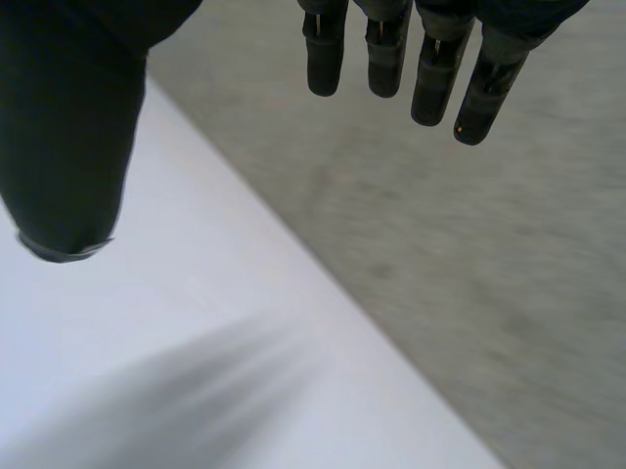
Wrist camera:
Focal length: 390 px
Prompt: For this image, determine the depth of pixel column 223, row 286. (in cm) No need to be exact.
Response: About 42 centimetres.

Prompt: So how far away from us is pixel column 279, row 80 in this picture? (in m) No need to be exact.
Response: It's about 0.68 metres away.

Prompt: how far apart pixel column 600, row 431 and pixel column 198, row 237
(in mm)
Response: I get 576 millimetres.

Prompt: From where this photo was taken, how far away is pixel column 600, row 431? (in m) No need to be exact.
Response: The camera is 0.50 metres from pixel column 600, row 431.

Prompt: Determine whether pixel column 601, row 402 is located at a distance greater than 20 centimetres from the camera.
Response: Yes.

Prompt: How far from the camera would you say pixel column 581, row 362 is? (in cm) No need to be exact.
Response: Around 51 centimetres.

